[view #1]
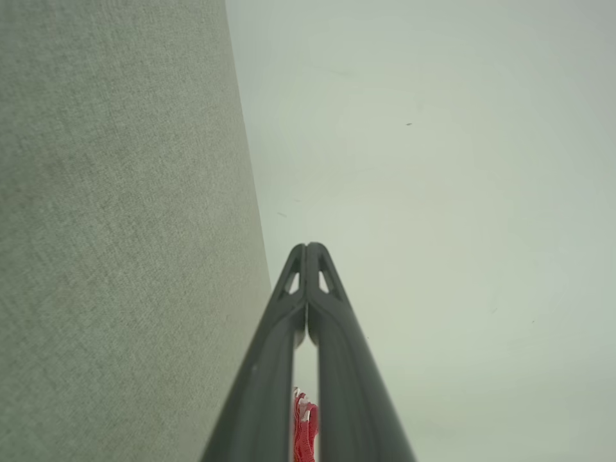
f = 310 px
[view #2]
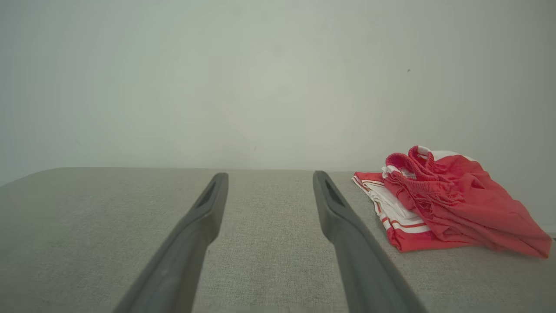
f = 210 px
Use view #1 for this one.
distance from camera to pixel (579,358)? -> 47.9 cm
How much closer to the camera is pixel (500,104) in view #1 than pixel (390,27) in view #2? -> 9.7 cm
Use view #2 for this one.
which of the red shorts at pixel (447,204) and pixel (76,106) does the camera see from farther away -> pixel (76,106)
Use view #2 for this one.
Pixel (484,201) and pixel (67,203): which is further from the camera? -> pixel (67,203)
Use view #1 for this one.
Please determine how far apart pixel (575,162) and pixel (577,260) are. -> 13.9 cm
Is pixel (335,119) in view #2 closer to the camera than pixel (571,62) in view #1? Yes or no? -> no
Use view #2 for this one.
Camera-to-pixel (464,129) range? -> 55.8 cm
